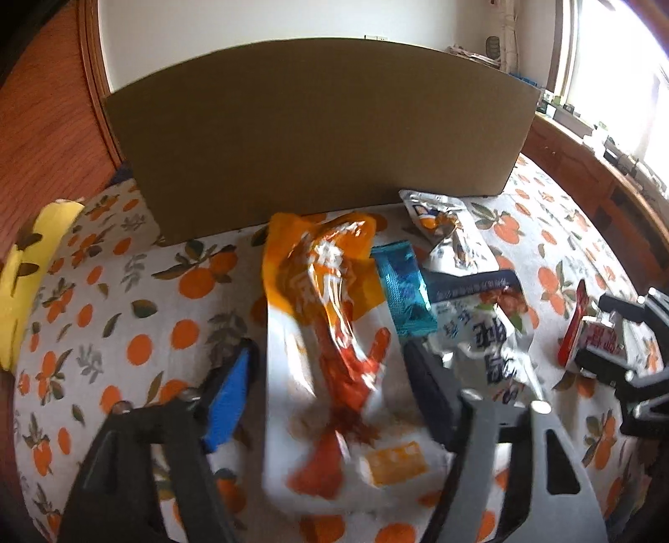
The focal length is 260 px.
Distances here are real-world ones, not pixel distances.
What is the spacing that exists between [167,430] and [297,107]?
149 millimetres

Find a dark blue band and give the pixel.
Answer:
(481, 284)

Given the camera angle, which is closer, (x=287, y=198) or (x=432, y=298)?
(x=432, y=298)

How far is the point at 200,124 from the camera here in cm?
10.4

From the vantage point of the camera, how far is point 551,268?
156mm

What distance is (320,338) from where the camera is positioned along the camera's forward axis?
0.351 feet

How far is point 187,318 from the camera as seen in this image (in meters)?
0.130

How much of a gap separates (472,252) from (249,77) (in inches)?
6.48

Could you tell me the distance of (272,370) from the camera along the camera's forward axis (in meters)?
0.097

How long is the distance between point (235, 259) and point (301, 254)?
0.056 m

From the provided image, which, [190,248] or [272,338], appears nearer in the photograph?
[272,338]

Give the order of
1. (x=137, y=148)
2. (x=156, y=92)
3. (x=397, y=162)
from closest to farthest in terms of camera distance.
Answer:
(x=156, y=92) < (x=137, y=148) < (x=397, y=162)

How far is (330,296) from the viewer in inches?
4.52

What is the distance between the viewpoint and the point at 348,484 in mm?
73

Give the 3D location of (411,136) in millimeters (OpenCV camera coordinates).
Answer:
(51, -91, 142)

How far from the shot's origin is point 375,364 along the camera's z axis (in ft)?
0.328

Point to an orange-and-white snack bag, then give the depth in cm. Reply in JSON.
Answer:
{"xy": [330, 334], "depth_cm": 10.6}

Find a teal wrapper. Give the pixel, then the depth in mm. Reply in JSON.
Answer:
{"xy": [403, 287], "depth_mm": 120}

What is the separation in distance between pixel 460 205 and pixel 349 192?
0.096 metres

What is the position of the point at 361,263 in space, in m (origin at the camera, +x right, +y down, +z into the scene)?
(0.014, -0.007, 0.126)
